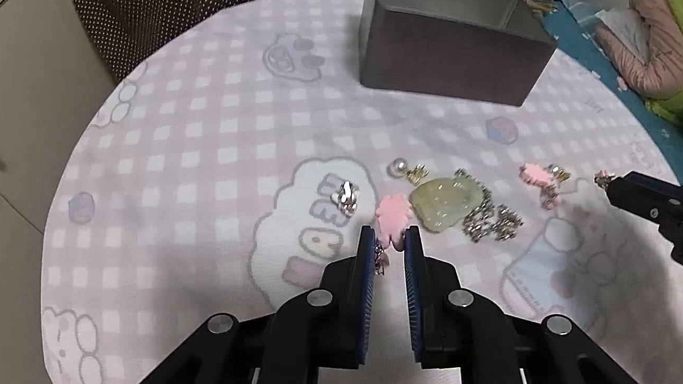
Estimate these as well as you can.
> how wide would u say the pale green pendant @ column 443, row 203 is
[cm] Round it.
Width-wise, the pale green pendant @ column 443, row 203 comes in at 3 centimeters.
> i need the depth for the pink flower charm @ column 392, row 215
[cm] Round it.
Measured from the camera, the pink flower charm @ column 392, row 215 is 17 centimeters away.
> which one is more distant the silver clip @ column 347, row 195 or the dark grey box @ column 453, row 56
Of the silver clip @ column 347, row 195 and the dark grey box @ column 453, row 56, the one farther from the camera is the dark grey box.
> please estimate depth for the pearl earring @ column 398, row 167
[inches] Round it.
The pearl earring @ column 398, row 167 appears at a camera distance of 8 inches.
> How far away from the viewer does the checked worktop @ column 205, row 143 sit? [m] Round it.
The depth of the checked worktop @ column 205, row 143 is 0.18 meters.
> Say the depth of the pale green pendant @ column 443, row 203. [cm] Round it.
The camera is separated from the pale green pendant @ column 443, row 203 by 18 centimeters.
